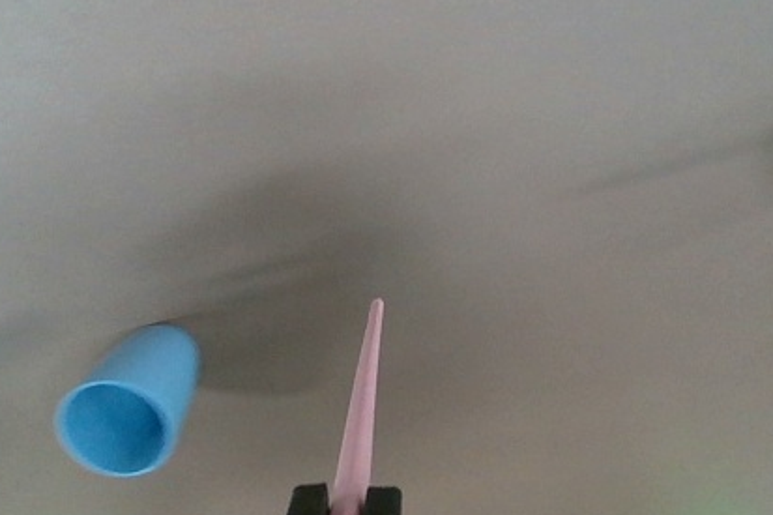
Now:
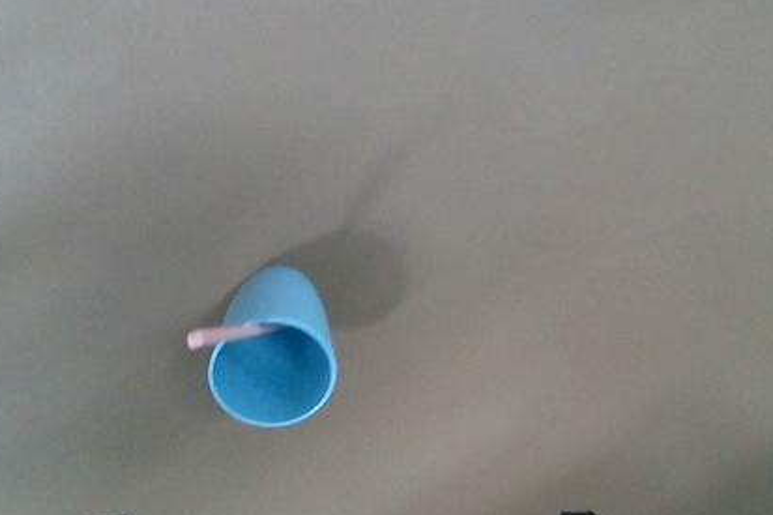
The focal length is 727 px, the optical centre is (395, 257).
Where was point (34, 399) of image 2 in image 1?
out of view
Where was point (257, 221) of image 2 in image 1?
[168, 282]
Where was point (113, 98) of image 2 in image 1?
[79, 135]
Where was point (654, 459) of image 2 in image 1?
out of view
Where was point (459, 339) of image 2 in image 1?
[312, 446]
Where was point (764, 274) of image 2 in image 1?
[602, 493]
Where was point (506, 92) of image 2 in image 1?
[422, 259]
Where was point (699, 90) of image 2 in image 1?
[593, 320]
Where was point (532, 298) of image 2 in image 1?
[389, 436]
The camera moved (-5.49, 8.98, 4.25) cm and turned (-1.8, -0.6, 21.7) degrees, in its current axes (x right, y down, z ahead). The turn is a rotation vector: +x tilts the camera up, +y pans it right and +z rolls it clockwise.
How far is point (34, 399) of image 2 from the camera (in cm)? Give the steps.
Match in image 1: out of view, so can't triangulate
Depth: about 55.8 cm
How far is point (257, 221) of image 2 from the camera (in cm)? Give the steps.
Match in image 1: (168, 282)
Lens distortion: small
Without the rotation = (168, 282) rotated by (1.8, 0.6, -21.7) degrees = (198, 340)
Disparity in y = 340 - 221 = 119 px
Pixels from centre = 340 - 257 = 83 px
Depth = (focal length * move down - pixels from centre * move ahead) / disparity = (727 * 8.98 - 83 * 4.25) / 119 = (6528.46 - 352.75) / 119 = 6175.71 / 119 = 51.9 cm
